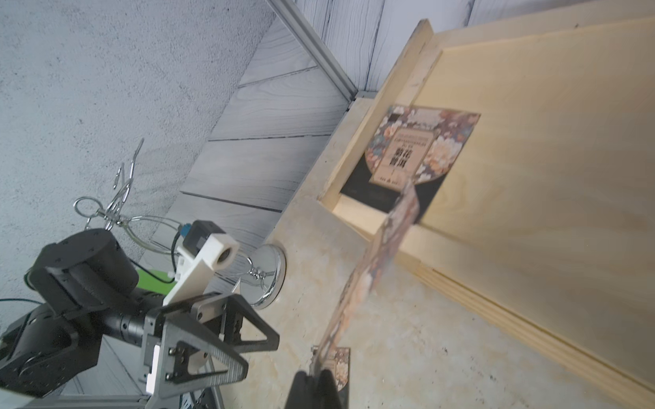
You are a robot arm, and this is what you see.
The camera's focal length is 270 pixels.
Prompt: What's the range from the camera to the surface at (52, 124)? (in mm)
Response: 445 millimeters

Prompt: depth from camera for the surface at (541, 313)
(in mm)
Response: 128 millimeters

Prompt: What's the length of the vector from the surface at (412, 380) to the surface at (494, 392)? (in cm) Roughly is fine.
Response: 9 centimeters

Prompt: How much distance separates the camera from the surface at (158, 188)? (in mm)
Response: 568 millimeters

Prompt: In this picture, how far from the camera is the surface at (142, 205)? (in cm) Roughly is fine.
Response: 56 centimeters

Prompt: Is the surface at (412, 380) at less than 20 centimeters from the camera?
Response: no

